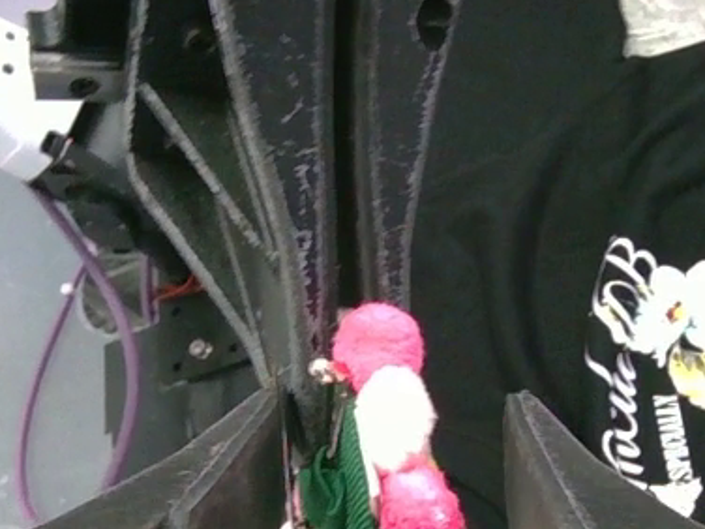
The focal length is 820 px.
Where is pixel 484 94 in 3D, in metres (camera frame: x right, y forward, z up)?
(0.087, 0.531, 0.110)

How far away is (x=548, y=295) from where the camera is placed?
0.44m

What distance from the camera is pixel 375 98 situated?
137 millimetres

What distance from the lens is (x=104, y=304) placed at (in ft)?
1.91

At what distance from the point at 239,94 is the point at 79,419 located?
1.523ft

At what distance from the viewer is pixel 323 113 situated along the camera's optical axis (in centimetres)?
13.6

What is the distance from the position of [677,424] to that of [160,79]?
0.32 meters

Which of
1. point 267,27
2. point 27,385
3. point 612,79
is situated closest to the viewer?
point 267,27

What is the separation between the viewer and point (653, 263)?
1.399 feet

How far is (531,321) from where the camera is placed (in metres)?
0.44

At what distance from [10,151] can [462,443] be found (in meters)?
0.28

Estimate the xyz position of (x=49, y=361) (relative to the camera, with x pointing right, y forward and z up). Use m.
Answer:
(-0.208, 0.581, -0.068)

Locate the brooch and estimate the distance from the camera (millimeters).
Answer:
(402, 509), 115 millimeters

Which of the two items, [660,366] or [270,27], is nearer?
[270,27]

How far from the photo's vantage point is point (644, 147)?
1.497 feet

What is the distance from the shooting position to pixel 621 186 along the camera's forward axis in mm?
452

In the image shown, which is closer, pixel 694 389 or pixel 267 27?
pixel 267 27
